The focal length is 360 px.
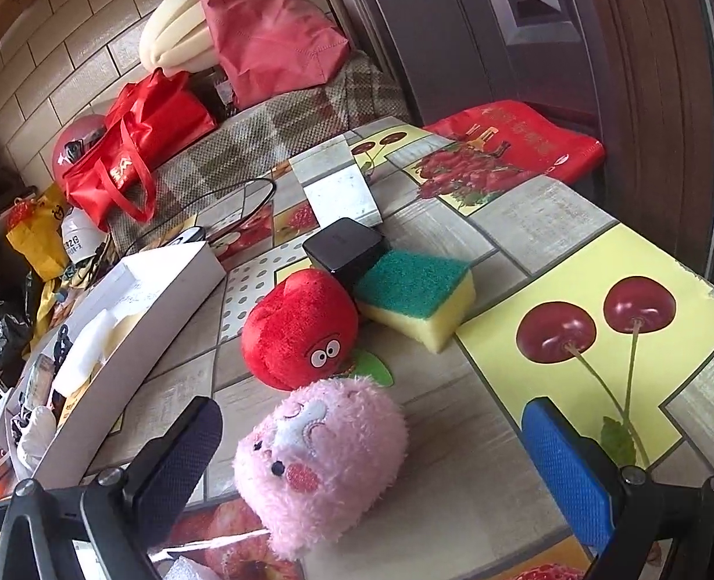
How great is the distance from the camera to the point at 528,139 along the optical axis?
0.524 meters

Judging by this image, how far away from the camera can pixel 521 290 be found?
0.182m

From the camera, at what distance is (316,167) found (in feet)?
1.041

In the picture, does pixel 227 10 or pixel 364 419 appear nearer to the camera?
pixel 364 419

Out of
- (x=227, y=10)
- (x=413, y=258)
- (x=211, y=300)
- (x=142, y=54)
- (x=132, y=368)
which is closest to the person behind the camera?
(x=413, y=258)

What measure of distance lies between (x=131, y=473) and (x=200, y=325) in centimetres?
25.4

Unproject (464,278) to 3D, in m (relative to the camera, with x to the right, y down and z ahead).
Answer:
(0.054, -0.006, 0.177)

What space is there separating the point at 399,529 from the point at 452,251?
0.174m

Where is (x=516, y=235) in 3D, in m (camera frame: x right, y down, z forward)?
(0.102, -0.035, 0.213)

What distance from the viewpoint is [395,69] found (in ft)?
2.150

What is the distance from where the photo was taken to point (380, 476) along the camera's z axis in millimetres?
115

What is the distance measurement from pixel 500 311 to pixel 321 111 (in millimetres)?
601

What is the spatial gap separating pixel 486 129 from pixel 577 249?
50.8cm

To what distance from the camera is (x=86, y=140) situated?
2.241ft

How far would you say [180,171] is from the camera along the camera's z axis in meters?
0.685

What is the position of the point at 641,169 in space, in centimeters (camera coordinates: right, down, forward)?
(26.4, -11.5, 24.4)

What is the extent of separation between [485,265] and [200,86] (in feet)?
2.803

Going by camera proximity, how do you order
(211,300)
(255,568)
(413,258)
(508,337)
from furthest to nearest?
(211,300), (413,258), (508,337), (255,568)

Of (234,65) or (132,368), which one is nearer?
(132,368)

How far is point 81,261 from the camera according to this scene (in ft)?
2.680

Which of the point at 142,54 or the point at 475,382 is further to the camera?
the point at 142,54

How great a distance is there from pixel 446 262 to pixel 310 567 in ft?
0.534

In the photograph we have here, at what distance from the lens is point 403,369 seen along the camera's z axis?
0.179 metres
